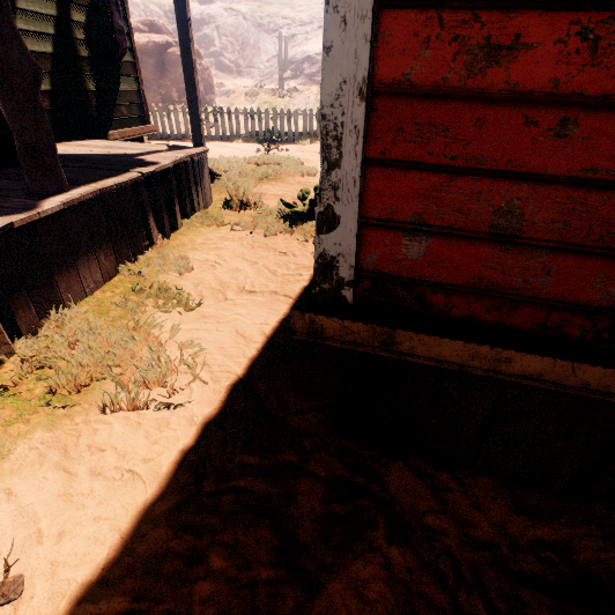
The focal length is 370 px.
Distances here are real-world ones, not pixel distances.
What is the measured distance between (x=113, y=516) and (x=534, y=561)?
1974mm

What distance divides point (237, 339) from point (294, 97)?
2513cm

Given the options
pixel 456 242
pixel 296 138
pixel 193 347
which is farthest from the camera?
pixel 296 138

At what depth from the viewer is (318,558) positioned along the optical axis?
1611mm

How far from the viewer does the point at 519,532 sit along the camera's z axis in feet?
5.55

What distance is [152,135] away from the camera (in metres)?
13.2

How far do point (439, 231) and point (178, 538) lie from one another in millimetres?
1745

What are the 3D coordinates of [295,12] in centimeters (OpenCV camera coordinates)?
(-156, -4219, 5470)

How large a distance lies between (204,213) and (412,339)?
4.86 meters

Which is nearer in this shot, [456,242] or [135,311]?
[456,242]

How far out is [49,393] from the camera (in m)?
2.45

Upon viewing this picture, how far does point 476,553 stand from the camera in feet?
5.30

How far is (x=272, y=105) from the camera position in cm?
2767

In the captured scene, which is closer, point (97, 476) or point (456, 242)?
point (456, 242)

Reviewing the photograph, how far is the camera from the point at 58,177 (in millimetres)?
3239

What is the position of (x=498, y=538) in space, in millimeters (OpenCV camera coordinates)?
(918, 1105, 1682)

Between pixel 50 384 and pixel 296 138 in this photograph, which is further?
pixel 296 138

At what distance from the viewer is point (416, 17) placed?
1083mm

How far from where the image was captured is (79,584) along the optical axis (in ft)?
5.02

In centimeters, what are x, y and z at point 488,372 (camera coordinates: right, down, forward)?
(73, 26, 143)

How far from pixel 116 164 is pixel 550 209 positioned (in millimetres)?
4578

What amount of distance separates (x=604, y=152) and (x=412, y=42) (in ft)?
2.16

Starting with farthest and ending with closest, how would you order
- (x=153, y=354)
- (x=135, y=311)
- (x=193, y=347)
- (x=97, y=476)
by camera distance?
1. (x=135, y=311)
2. (x=193, y=347)
3. (x=153, y=354)
4. (x=97, y=476)
